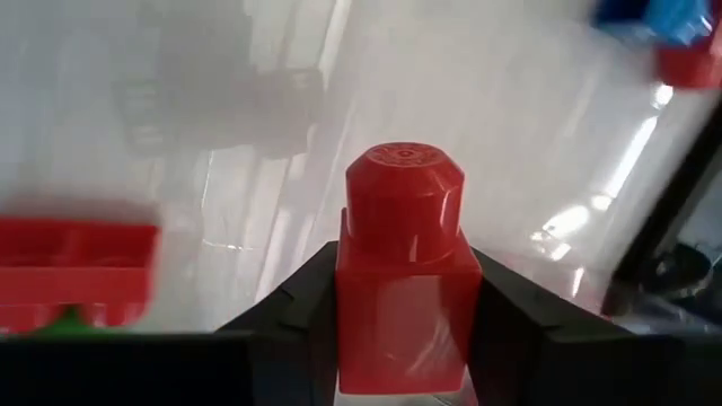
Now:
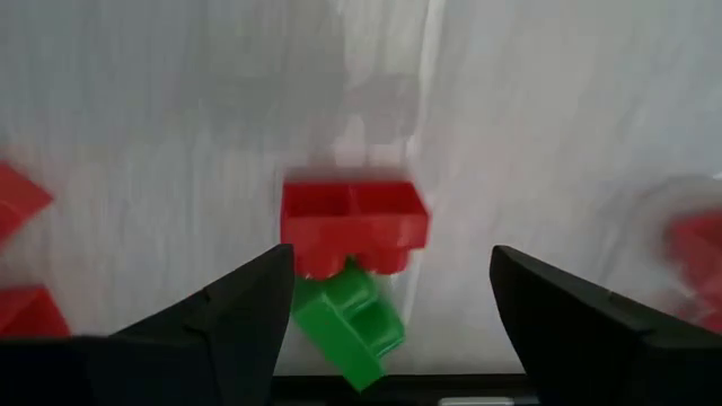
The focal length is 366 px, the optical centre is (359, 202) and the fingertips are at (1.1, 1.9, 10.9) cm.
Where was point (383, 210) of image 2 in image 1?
[104, 253]
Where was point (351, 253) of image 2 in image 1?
[61, 304]
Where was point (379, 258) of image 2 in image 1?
[98, 311]
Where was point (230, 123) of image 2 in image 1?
out of view
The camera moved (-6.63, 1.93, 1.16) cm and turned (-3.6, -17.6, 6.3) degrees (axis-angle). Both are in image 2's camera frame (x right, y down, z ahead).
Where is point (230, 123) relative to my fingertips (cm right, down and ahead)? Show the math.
In image 1: out of view, so can't triangulate
Depth by eye: about 16.5 cm
Right of the camera = (x - centre x) * depth / focal length = (230 - 359) * 16.5 / 366 = -5.8 cm
Down from the camera = (y - centre y) * depth / focal length = (123 - 202) * 16.5 / 366 = -3.6 cm
From the fingertips = (right, down, depth) - fingertips = (-5.8, -3.6, 16.5) - (1.1, 1.9, 10.9) = (-6.9, -5.5, 5.6) cm
Would the fingertips close on that exact spot? no
